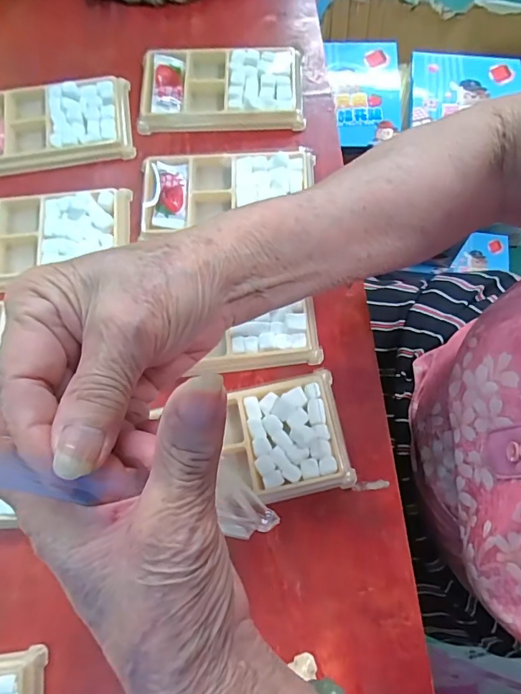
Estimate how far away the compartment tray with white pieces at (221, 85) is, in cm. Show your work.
Edges: (141, 93), (301, 88)
Physical size ≈ 13.6 cm
Apparent size = √((301 - 141)² + (93 - 88)²) = 160 px
Focal length ≈ 450 px
Distance = focal length · physical size / apparent size = 450 · 13.6 / 160 = 38.2 cm
